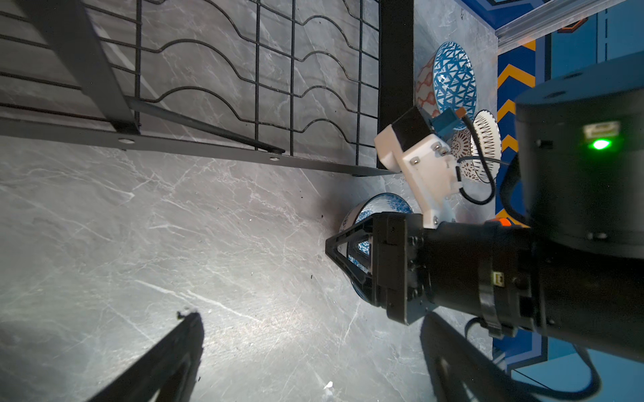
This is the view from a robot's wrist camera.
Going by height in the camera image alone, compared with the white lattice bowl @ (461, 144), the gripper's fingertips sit lower.
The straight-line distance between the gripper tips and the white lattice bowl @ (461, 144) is 0.379 meters.
